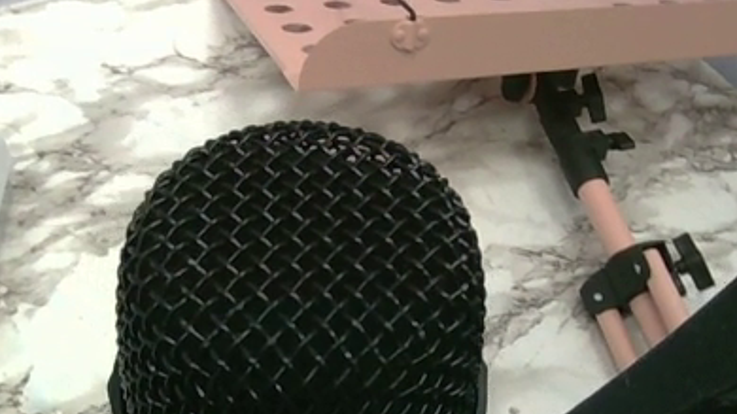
<question>With the picture turned half a revolution, where would the gripper lie relative to the black clamp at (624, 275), left or right?
A) right
B) left</question>
<answer>A) right</answer>
<question>Which half of the frame is the better place to drop a tool that must not touch the black clamp, right or left?
A) left
B) right</question>
<answer>A) left</answer>
<question>Which of the black microphone or the black clamp would a ball rolled straight from the camera at constant speed take longer to hit, if aimed at each in turn?
A) the black microphone
B) the black clamp</question>
<answer>B) the black clamp</answer>
<question>Subtracting the camera distance of the black microphone from that of the black clamp, is the result positive or negative?
A) negative
B) positive</question>
<answer>B) positive</answer>
<question>If the photo is rotated 90 degrees clockwise, which ends up farther left: the black microphone or the black clamp?
A) the black clamp
B) the black microphone</question>
<answer>B) the black microphone</answer>
